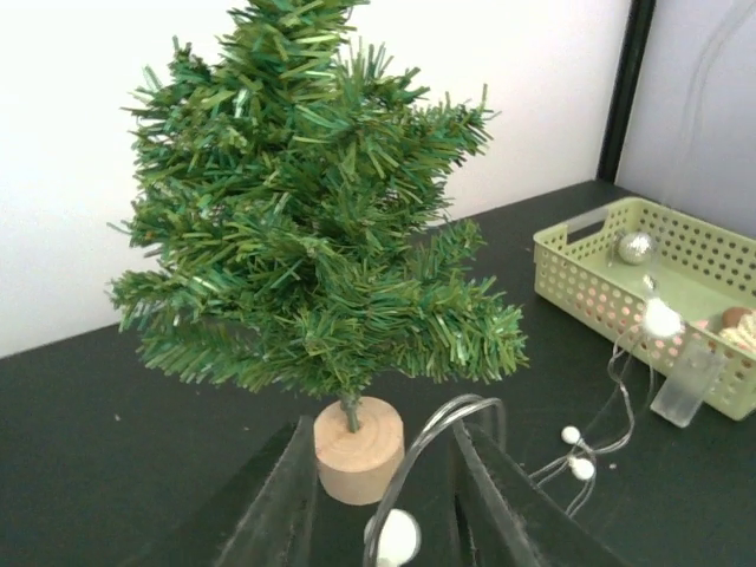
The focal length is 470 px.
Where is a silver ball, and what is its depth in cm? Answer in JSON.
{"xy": [636, 247], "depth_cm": 64.5}
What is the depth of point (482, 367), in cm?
28.8
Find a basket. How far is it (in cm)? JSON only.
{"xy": [702, 268], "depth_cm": 61.0}
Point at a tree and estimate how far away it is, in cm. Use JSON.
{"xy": [295, 164], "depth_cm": 24.6}
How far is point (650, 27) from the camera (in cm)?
80.9
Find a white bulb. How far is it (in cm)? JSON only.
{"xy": [399, 534], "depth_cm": 37.4}
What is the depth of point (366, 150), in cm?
19.7
